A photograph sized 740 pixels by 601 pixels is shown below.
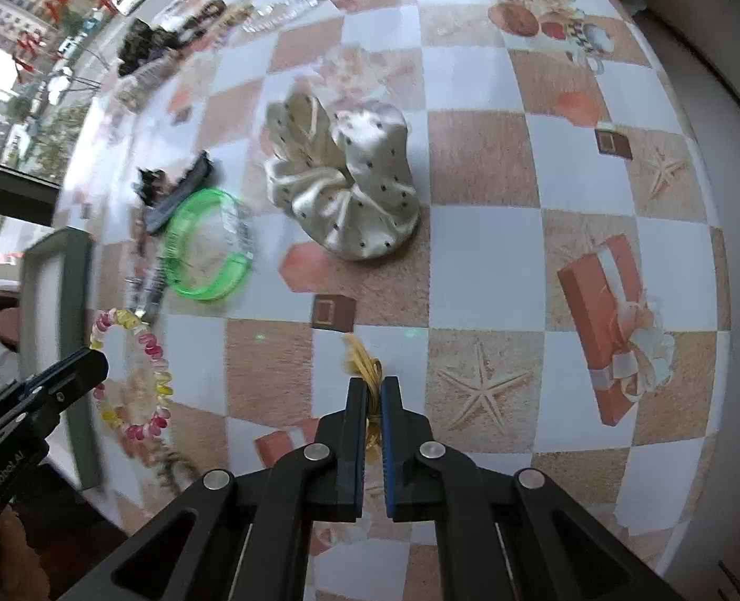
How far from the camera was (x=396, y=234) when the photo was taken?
0.17 metres

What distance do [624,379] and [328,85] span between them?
27.6 centimetres

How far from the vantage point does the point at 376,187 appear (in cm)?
15.2

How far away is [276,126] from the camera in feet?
0.51

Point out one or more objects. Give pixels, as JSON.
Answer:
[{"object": "yellow hair tie", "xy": [363, 361]}]

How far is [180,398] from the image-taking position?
0.21 meters

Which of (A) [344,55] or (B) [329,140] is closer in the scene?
(B) [329,140]

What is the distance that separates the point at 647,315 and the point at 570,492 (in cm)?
11.4

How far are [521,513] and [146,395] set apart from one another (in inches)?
11.30

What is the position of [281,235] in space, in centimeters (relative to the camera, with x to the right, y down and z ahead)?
(-5.7, -4.1, 19.8)

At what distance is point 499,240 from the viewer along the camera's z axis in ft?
0.54

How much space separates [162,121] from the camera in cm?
25.0

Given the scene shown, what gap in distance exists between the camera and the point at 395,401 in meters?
0.10

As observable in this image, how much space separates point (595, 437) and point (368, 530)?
0.496 ft

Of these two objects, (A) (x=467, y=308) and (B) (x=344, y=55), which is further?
(B) (x=344, y=55)

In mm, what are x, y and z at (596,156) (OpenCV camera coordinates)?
(140, -90, 150)

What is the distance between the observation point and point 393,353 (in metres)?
0.17

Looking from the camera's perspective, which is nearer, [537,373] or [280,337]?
[537,373]
